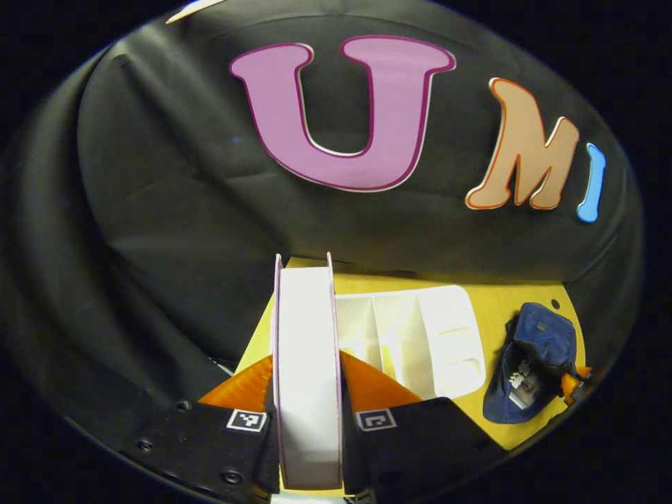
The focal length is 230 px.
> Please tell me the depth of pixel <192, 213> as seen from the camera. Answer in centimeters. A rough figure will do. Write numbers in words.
Forty-one centimetres
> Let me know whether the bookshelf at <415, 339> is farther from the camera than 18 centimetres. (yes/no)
Yes
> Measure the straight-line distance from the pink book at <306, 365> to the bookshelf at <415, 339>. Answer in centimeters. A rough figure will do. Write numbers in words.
Thirty-four centimetres
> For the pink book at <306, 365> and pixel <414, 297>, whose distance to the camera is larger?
Pixel <414, 297>
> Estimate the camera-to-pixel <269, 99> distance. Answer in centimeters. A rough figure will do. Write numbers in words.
Twenty-seven centimetres
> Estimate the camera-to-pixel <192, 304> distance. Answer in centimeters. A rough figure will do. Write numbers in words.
Fifty centimetres
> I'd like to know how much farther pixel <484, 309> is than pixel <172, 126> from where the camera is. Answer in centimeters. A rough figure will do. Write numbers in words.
Twenty-four centimetres
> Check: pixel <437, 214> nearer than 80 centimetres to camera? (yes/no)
Yes
